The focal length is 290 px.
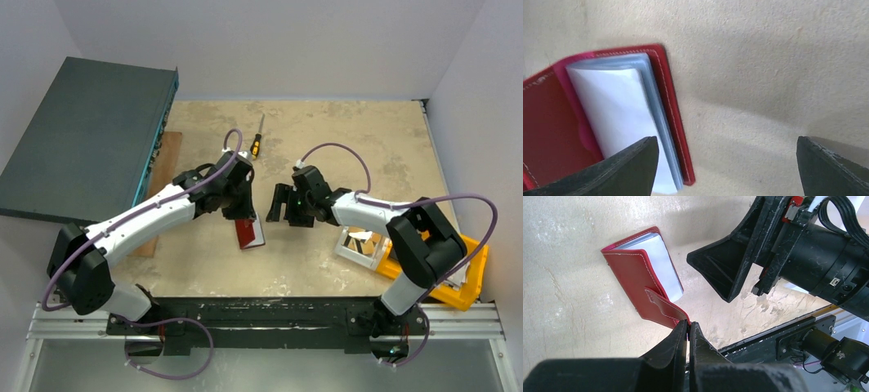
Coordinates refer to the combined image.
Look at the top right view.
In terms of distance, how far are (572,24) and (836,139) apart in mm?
198

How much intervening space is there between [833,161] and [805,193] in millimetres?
34

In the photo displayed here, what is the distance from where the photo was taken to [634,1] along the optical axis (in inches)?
7.15

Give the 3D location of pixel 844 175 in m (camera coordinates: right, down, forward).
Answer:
(0.046, 0.024, 0.085)

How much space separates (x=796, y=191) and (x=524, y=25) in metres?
0.26

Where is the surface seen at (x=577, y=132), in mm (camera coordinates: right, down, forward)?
(-79, 23, 203)

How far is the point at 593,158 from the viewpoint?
0.704ft

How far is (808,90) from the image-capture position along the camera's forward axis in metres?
0.14

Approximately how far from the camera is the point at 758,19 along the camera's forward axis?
140 mm

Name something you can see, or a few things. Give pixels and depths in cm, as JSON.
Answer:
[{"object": "holder", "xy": [529, 124], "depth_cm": 17.5}, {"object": "cards", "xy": [618, 104], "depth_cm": 18.7}]

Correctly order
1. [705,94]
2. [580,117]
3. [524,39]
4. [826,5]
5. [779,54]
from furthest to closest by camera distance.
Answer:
[524,39]
[580,117]
[705,94]
[779,54]
[826,5]

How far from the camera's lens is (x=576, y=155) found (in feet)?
0.66

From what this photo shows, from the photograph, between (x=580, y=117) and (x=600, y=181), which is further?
(x=580, y=117)

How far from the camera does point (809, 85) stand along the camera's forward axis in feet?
0.45

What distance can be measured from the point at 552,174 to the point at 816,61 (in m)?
0.16

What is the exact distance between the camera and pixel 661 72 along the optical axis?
18.5cm

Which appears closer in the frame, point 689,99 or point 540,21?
point 689,99

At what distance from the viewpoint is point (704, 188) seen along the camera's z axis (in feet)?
0.68
